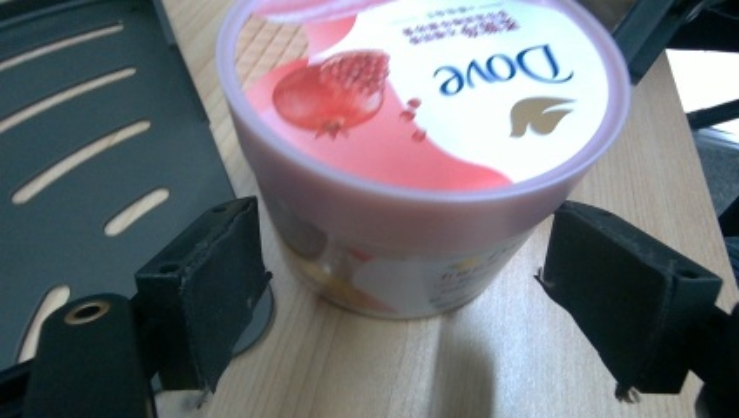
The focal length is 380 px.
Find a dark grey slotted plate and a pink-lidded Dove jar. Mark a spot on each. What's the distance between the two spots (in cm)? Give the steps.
Dark grey slotted plate: at (58, 248), depth ≈ 13.1 cm
Pink-lidded Dove jar: at (429, 112), depth ≈ 7.9 cm
Offset in the image plane ≈ 12.6 cm
Depth offset = 13.1 - 7.9 = 5.2 cm
Total distance = √(offset in the image plane² + depth offset²) = √(12.6² + 5.2²) = 13.6 cm
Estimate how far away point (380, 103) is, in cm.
7.9
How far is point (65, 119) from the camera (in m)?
0.165
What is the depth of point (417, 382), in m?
0.114
